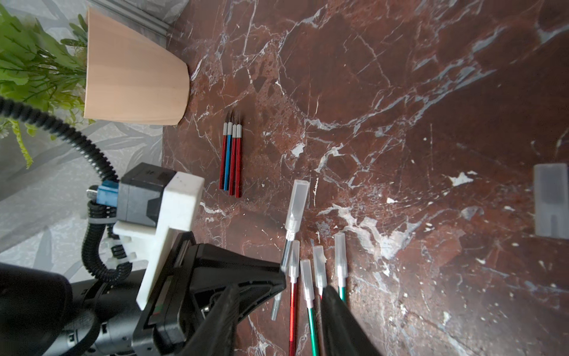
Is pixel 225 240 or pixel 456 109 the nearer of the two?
pixel 456 109

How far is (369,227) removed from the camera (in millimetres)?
193

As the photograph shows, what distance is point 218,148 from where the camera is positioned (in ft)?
1.280

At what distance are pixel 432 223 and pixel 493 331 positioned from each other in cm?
7.2

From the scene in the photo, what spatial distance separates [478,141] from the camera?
14.3cm

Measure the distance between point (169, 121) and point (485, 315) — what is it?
0.594 m

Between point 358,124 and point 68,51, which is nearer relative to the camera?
point 358,124

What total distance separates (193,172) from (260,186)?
238 millimetres

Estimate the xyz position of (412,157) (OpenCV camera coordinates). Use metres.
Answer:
(0.115, -0.017, 0.171)

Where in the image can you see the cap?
(297, 203)

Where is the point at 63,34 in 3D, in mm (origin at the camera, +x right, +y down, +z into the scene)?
(-546, -344, 511)

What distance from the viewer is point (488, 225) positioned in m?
0.139

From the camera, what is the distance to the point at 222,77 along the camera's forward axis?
386mm

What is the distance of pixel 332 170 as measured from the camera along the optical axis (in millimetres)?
221

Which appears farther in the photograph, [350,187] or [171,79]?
[171,79]

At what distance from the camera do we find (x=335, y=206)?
8.60 inches

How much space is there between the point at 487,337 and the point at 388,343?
71 mm

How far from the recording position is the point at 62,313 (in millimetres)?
134
